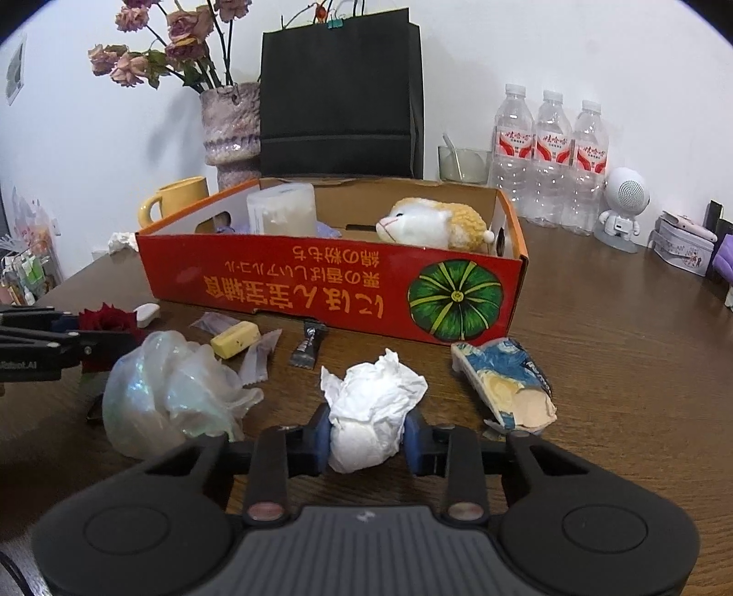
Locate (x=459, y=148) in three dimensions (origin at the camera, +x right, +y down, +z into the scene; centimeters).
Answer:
(15.4, -30.7, 50.3)

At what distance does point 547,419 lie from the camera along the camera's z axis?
0.157 metres

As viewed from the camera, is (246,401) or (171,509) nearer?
(171,509)

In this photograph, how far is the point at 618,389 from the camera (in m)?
0.190

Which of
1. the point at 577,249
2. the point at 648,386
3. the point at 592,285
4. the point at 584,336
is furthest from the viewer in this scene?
the point at 577,249

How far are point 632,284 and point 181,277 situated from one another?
19.73 inches

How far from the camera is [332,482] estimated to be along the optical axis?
0.496 ft

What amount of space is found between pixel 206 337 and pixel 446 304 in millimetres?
181

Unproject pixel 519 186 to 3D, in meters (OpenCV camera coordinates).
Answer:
(0.240, -0.228, 0.469)

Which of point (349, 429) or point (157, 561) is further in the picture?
point (349, 429)

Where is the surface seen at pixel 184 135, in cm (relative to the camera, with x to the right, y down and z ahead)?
(-44.4, -47.2, 64.3)

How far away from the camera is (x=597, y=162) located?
391 millimetres

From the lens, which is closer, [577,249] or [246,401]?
[246,401]

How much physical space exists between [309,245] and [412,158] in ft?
1.018

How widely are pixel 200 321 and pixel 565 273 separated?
381mm

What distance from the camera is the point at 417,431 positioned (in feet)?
0.353

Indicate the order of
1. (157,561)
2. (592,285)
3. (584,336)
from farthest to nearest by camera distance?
(592,285) → (584,336) → (157,561)

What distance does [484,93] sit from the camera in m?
0.441

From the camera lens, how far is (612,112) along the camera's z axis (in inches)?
14.58

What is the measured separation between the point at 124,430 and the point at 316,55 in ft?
1.767

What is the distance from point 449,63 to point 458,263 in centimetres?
47.3

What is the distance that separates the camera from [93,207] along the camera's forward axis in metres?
0.881

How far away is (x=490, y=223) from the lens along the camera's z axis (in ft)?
1.262
